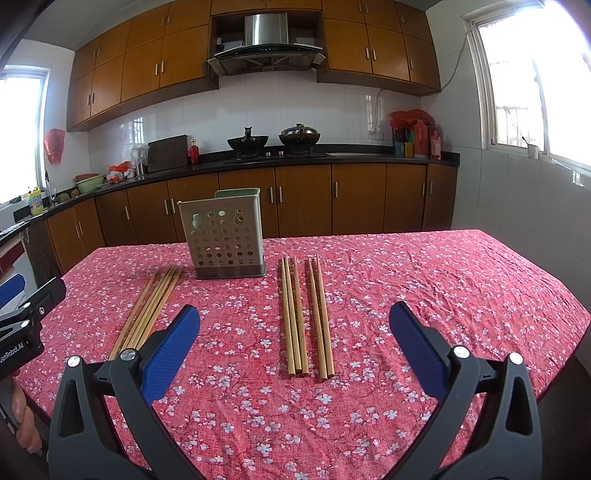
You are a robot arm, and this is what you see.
[request] What distance is the spot at 315,106 from the camera at?
[reply] Close to 1.73 m.
[request] What distance is the spot at 231,394 from the camera at?
[reply] Close to 0.17 m.
[request] What distance is the spot at 153,151 from the camera at?
[reply] Close to 1.64 m.
[request] What distance is the spot at 420,151 from the camera at?
[reply] Close to 1.61 m.
[request] What distance is the spot at 284,235 from the camera at?
[reply] Close to 1.56 m.
[request] What distance is the spot at 424,191 from the camera at?
[reply] Close to 1.53 m.
[request] Where along the depth axis is the spot at 123,293, counting from the camera?
[reply] That's 0.32 m.
